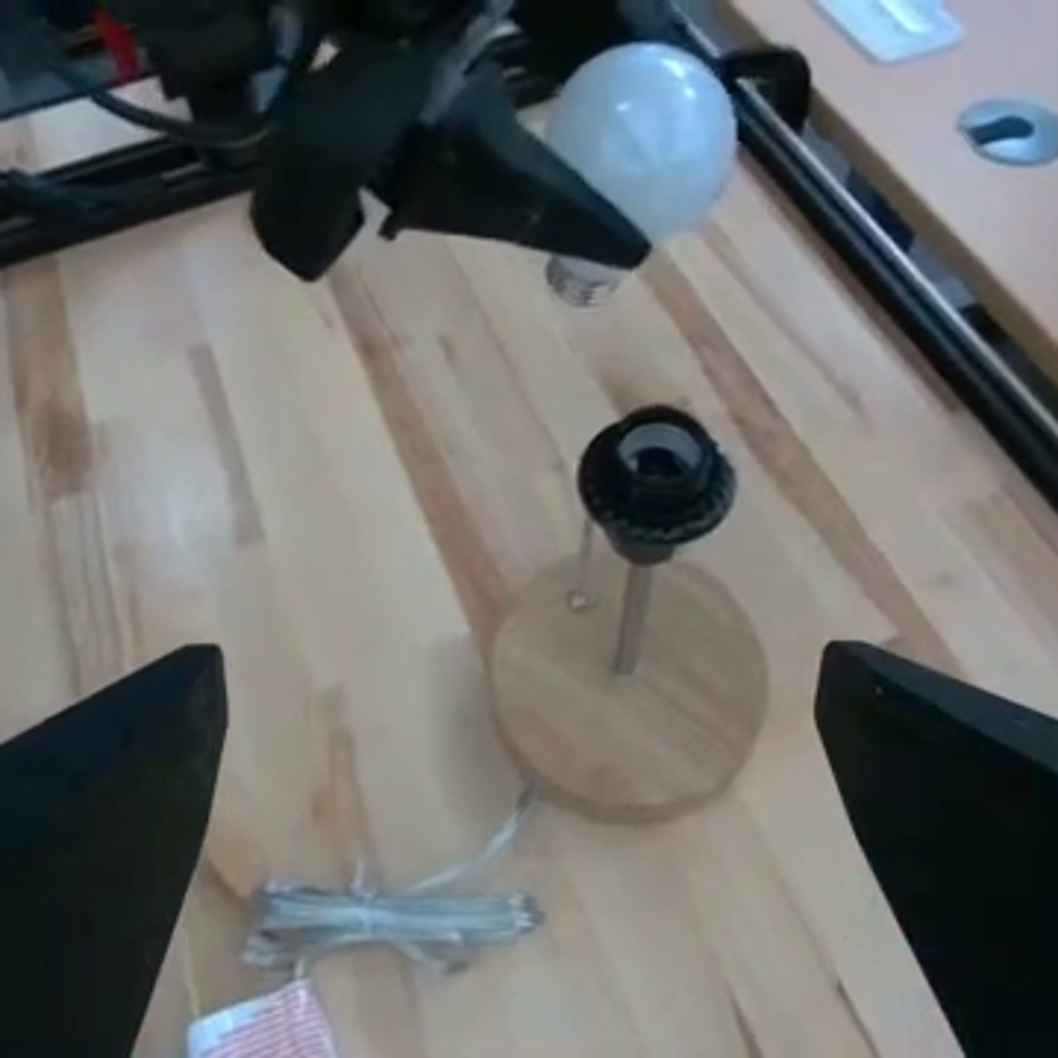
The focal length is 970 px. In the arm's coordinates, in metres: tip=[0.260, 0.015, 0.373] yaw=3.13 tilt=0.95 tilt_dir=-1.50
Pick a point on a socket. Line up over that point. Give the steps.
Socket: pixel (659, 477)
Where the gripper would land: (582, 1048)
Gap right in the picture ≈ 0.037 m
Gap up in the picture ≈ 0.150 m
Picture right, in the arm's axes = (cos(yaw), sin(yaw)) = (cos(3.13), sin(3.13)) = (-1.000, 0.012)
Picture up, in the arm's axes = (-sin(yaw), cos(yaw)) = (-0.012, -1.000)
Move = gap right × picture right + gap up × picture up = 0.037 × (-1.000, 0.012) + 0.150 × (-0.012, -1.000) = (-0.039, -0.150) m
New position = tip + move = (0.260, 0.015) + (-0.039, -0.150) = (0.221, -0.135) m
Length of the move = √((-0.039)² + (-0.150)²) = 0.155 m
Lined up before moving (within 0.02 m)? 0.155 ≥ 0.02, so no
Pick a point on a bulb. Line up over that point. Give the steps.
Bulb: pixel (645, 127)
Where the gripper would land: (582, 1048)
Gap right in the picture ≈ 0.034 m
Gap up in the picture ≈ 0.204 m
Picture right, in the arm's axes = (cos(yaw), sin(yaw)) = (cos(3.13), sin(3.13)) = (-1.000, 0.012)
Picture up, in the arm's axes = (-sin(yaw), cos(yaw)) = (-0.012, -1.000)
Move = gap right × picture right + gap up × picture up = 0.034 × (-1.000, 0.012) + 0.204 × (-0.012, -1.000) = (-0.036, -0.204) m
New position = tip + move = (0.260, 0.015) + (-0.036, -0.204) = (0.224, -0.189) m
Length of the move = √((-0.036)² + (-0.204)²) = 0.207 m
Lined up before moving (within 0.02 m)? 0.207 ≥ 0.02, so no
